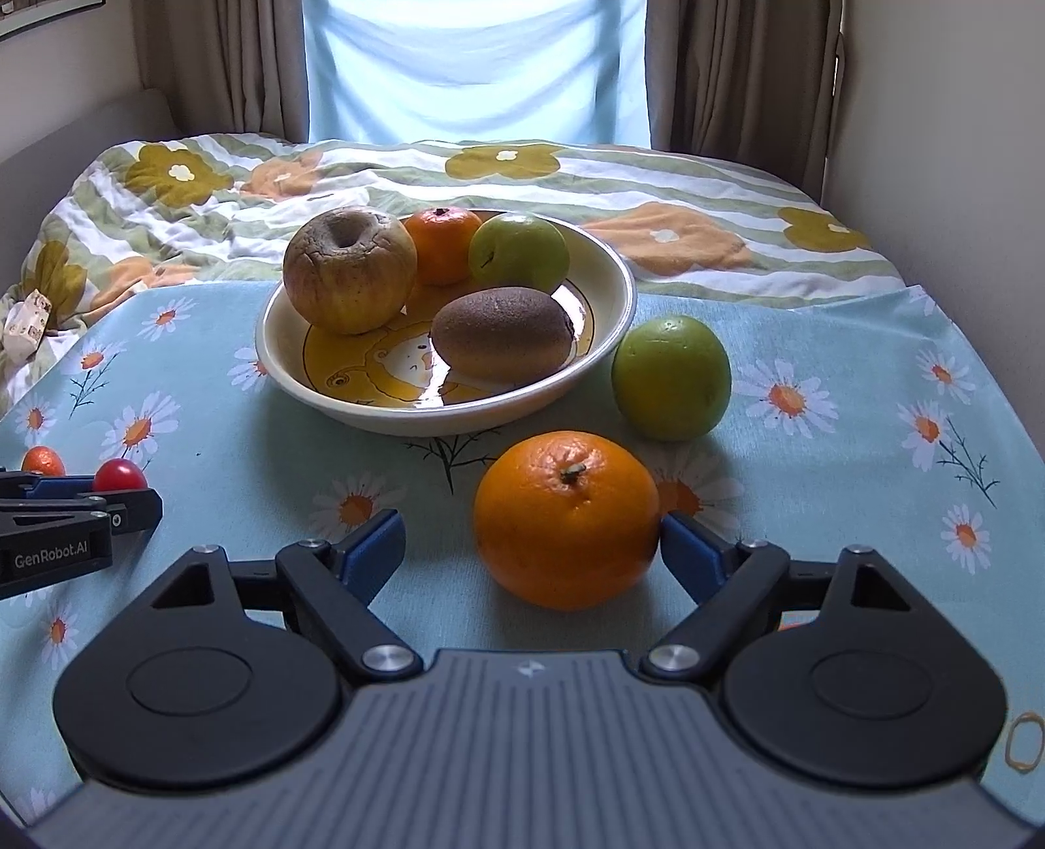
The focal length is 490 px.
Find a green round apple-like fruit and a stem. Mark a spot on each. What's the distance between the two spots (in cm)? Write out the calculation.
Green round apple-like fruit: at (671, 377), depth ≈ 18.8 cm
Stem: at (573, 473), depth ≈ 14.1 cm
Gap in the image plane ≈ 5.3 cm
Depth gap = 18.8 − 14.1 = 4.7 cm
Straight-line distance = √(gap in the image plane² + depth gap²) = √(5.3² + 4.7²) = 7.1 cm
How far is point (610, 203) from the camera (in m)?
0.862
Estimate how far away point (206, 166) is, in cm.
102.2
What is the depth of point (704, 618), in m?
0.066
